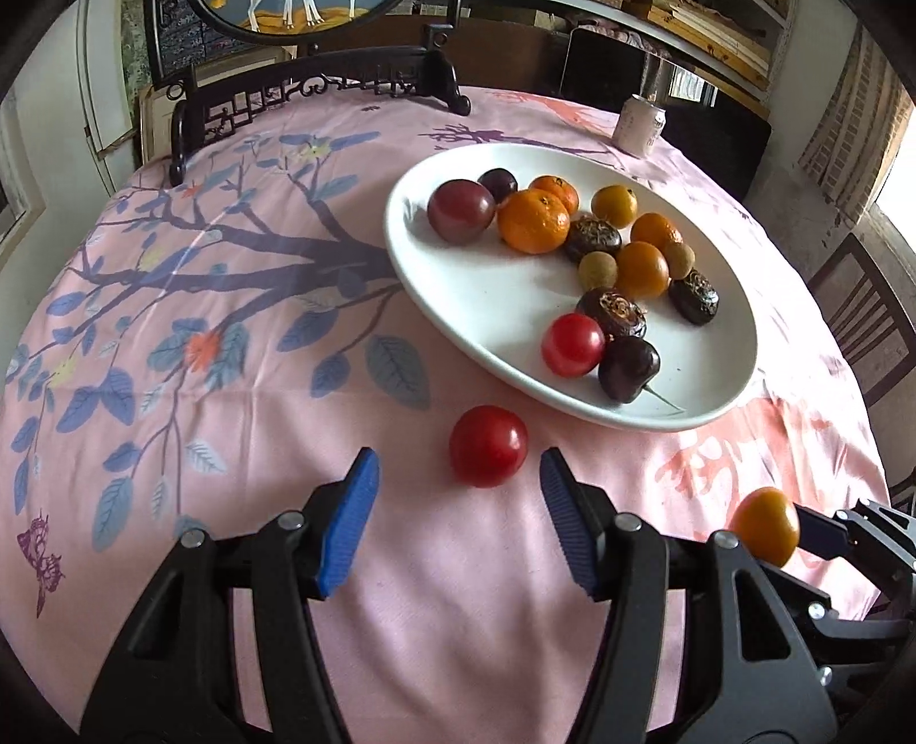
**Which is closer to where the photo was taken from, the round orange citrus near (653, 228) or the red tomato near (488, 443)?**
The red tomato.

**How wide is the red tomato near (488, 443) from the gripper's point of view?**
Probably around 2.9 centimeters.

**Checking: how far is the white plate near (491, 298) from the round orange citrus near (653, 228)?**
That's roughly 13.1 centimeters.

